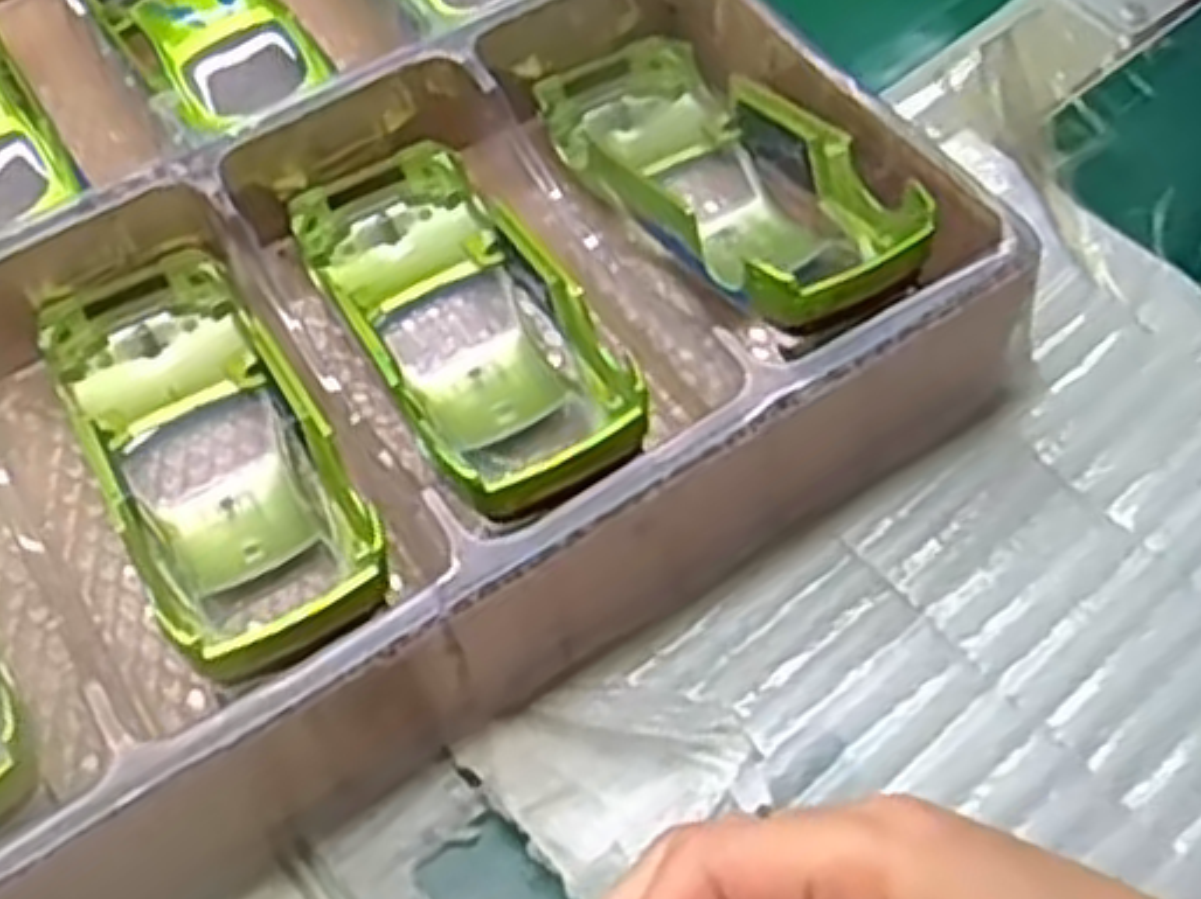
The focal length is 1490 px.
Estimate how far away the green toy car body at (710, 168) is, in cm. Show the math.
Edge pixels: (550, 74), (882, 304)
Real size ≈ 11.2 cm
Size in the image = √((882 - 550)² + (304 - 74)²) = 404 px
Distance = focal length · real size / size in the image = 1490 · 11.2 / 404 = 41.3 cm
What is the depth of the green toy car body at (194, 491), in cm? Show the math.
Edge pixels: (137, 270), (308, 651)
Real size ≈ 10.4 cm
Size in the image = √((308 - 137)² + (651 - 270)²) = 418 px
Distance = focal length · real size / size in the image = 1490 · 10.4 / 418 = 37.1 cm
